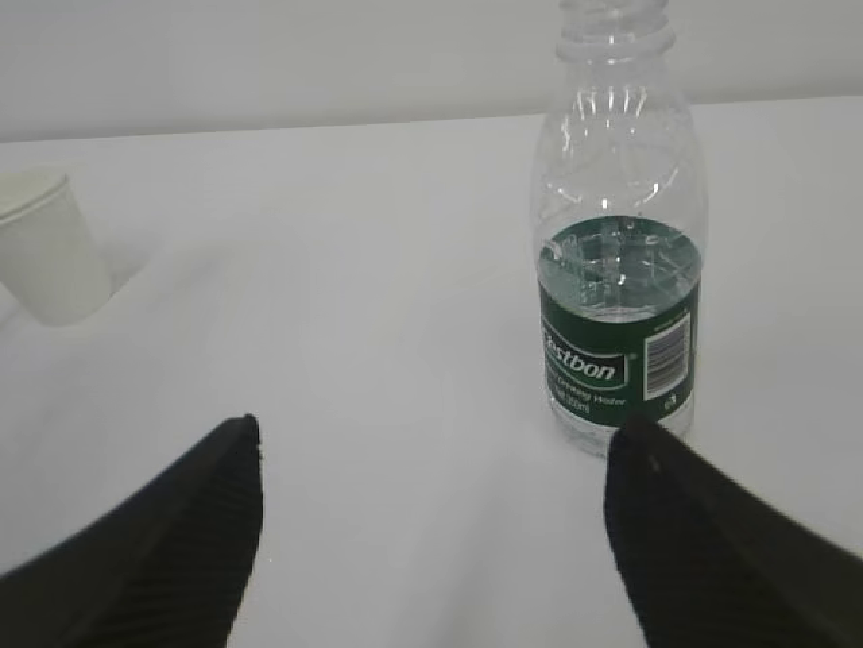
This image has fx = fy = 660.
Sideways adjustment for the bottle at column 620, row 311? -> 67mm right
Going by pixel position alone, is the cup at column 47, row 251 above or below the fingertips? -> above
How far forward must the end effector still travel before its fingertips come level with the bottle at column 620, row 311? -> 101mm
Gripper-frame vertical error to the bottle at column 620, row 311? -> 23mm down
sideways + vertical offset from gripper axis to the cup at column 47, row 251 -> 218mm left; 63mm down
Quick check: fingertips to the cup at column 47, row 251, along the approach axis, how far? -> 274mm
